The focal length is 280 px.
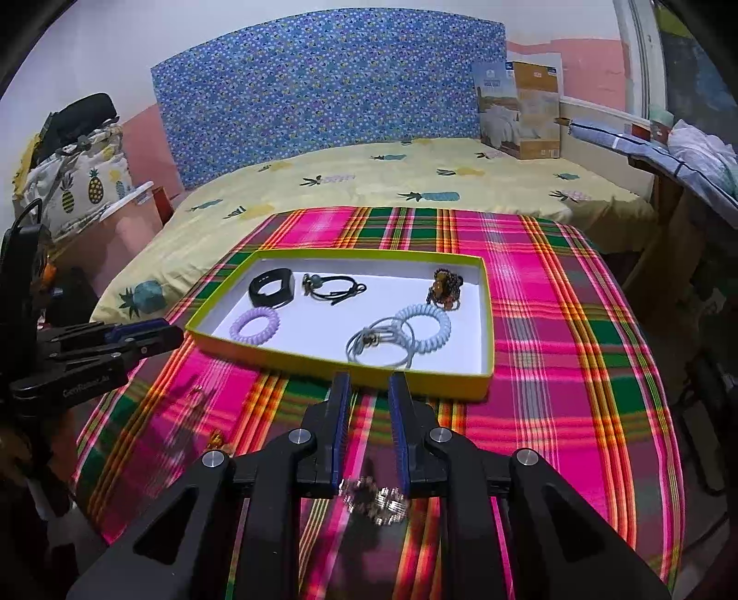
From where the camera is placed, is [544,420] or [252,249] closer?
[544,420]

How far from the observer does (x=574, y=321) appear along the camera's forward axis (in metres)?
0.23

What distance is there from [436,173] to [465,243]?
0.66 meters

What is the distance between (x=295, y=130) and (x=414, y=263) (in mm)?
1319

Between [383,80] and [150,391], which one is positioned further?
[383,80]

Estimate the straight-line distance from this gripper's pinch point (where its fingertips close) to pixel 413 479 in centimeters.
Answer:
6.5

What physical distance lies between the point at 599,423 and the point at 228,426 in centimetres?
29.8

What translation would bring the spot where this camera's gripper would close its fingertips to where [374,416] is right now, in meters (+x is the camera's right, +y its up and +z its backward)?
(0.004, -0.041, -0.067)

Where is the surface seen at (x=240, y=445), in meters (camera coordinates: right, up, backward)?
(-0.096, -0.103, -0.182)

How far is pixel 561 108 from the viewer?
90.0 centimetres

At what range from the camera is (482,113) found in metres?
1.21

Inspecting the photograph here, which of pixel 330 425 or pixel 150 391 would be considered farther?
pixel 150 391

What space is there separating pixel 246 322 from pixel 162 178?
1497mm

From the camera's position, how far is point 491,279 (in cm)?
29.9

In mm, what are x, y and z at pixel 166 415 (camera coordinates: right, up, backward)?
(-186, -98, -202)

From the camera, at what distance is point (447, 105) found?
121.2cm

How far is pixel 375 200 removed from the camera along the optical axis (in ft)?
2.32

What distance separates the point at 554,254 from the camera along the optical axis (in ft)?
1.05

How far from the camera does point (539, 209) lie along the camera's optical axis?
61.6 cm

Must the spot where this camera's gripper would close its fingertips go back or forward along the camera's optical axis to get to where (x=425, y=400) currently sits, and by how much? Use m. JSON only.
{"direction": "forward", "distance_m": 0.071}

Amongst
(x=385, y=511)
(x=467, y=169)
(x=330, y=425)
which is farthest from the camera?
(x=467, y=169)

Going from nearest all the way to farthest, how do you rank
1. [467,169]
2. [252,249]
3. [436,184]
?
[252,249], [436,184], [467,169]

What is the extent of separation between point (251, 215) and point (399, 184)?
0.46m

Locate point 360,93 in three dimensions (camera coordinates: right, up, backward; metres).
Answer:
(-0.032, 1.092, -1.130)

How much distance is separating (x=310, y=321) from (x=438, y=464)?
8.73 inches

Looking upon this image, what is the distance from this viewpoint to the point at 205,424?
0.20m

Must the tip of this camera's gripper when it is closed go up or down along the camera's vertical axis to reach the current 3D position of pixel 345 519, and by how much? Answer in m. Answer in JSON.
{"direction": "down", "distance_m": 0.092}
